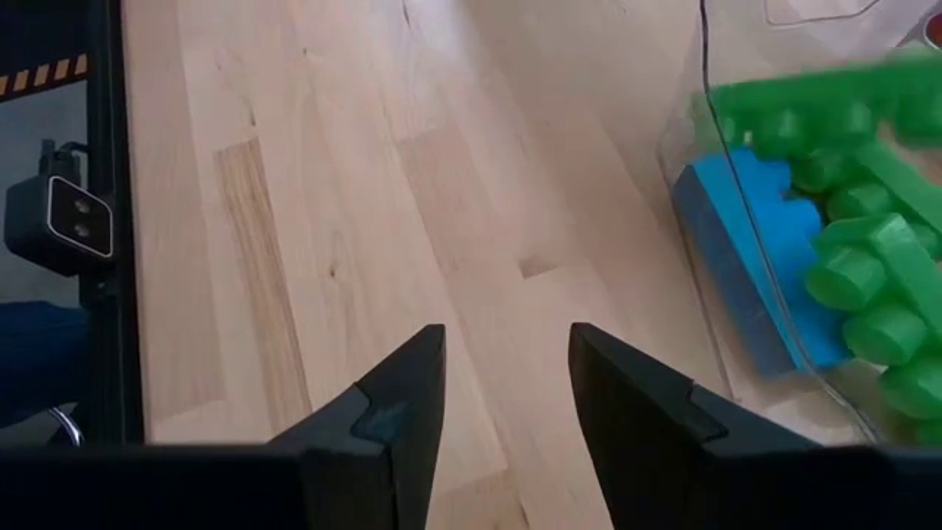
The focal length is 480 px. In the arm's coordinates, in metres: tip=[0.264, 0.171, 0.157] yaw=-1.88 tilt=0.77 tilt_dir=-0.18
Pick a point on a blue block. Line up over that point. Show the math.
Blue block: at (708, 199)
Where the gripper would land: (528, 417)
Gap right in the image ≈ 0.108 m
Gap up in the image ≈ 0.115 m
Image right, in the arm's axes = (cos(yaw), sin(yaw)) = (cos(-1.88), sin(-1.88)) = (-0.304, -0.953)
Image up, in the arm's axes = (-sin(yaw), cos(yaw)) = (0.953, -0.304)
Move = gap right × image right + gap up × image up = 0.108 × (-0.304, -0.953) + 0.115 × (0.953, -0.304) = (0.077, -0.138) m
New position = tip + move = (0.264, 0.171) + (0.077, -0.138) = (0.341, 0.033) m
Length of the move = √(0.077² + (-0.138)²) = 0.158 m
Already lined up (within 0.02 m)? 0.158 ≥ 0.02, so no
